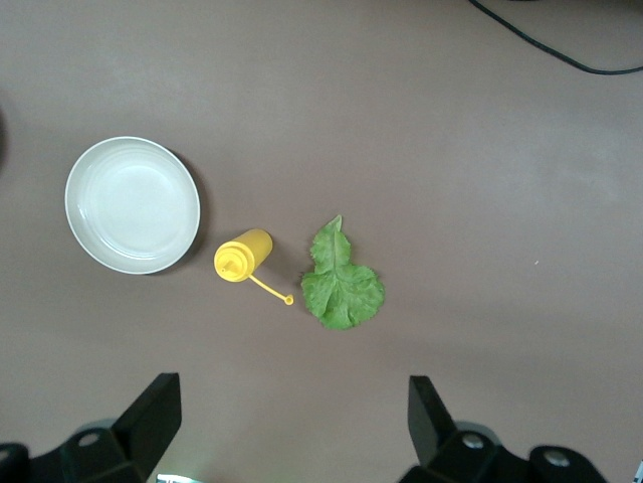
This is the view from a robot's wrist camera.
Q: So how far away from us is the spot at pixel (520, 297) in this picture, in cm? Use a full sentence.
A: From the viewpoint of this photo, the spot at pixel (520, 297) is 58.6cm away.
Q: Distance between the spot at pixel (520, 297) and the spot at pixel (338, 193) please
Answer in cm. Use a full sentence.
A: The segment joining the spot at pixel (520, 297) and the spot at pixel (338, 193) has a length of 31.8cm.
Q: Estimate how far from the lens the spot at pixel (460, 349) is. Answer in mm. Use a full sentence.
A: Along the camera's viewing axis, the spot at pixel (460, 349) is 603mm out.
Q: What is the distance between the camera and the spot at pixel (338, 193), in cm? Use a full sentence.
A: The depth of the spot at pixel (338, 193) is 57.0cm.
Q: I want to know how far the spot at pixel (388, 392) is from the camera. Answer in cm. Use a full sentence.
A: The z-distance from the camera to the spot at pixel (388, 392) is 61.9cm.
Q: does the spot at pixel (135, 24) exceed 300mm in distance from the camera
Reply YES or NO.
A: YES.
